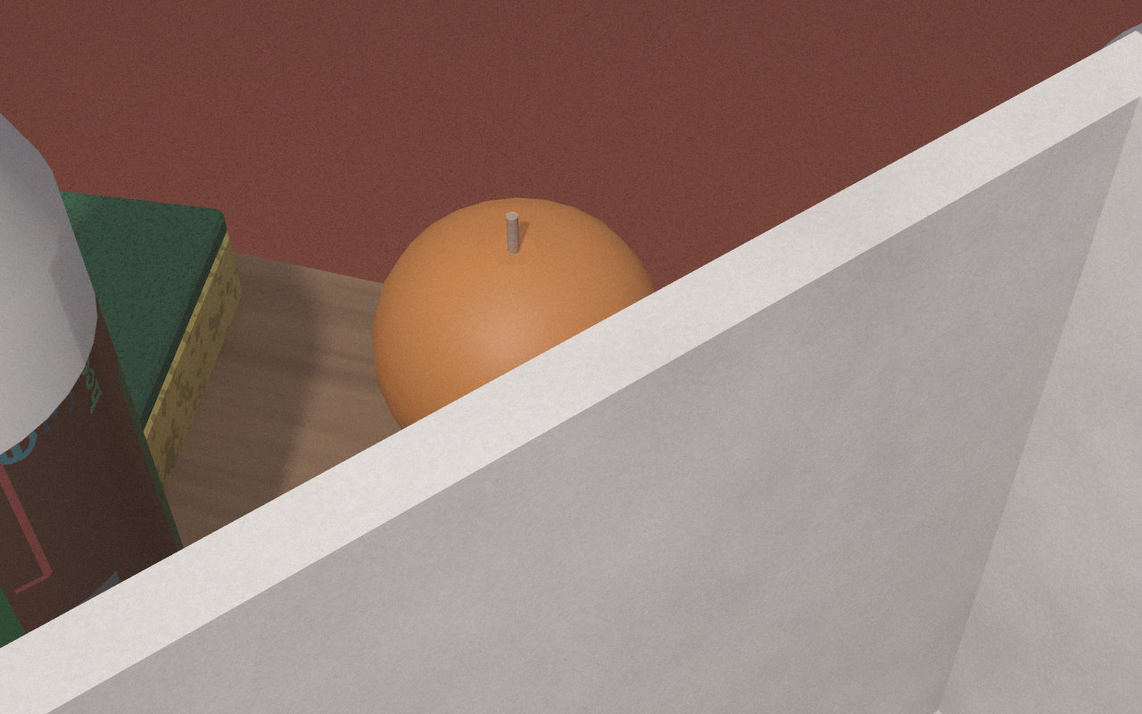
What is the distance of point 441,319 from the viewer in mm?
347

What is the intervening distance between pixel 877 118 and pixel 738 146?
13.2cm

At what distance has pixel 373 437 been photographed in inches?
15.59

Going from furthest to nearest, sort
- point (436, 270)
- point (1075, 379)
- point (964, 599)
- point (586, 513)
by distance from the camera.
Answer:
point (436, 270)
point (964, 599)
point (1075, 379)
point (586, 513)

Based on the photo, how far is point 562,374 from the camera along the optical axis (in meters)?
0.189

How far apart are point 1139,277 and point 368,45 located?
1.412 metres

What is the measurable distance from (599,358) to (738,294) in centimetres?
1.9

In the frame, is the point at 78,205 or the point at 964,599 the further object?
the point at 78,205

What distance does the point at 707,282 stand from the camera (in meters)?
0.198

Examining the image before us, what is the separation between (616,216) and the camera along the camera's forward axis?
1443 mm

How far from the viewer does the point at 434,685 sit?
207 millimetres

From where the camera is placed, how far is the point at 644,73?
5.116 feet

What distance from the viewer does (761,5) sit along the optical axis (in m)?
1.619

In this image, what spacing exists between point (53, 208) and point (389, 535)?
9.9cm

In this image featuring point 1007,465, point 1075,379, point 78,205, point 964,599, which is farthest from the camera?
point 78,205

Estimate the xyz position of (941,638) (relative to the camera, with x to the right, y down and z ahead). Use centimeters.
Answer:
(7.0, 5.3, 31.6)

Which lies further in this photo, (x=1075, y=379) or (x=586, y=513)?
(x=1075, y=379)

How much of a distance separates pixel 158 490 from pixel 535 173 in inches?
46.75

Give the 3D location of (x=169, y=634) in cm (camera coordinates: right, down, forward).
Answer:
(-4.0, 2.8, 16.8)

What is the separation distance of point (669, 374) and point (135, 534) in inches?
5.37

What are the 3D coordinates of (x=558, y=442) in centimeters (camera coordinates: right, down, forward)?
(-0.1, 0.9, 18.7)

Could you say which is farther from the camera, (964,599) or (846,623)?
(964,599)

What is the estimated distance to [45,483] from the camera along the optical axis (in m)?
0.262
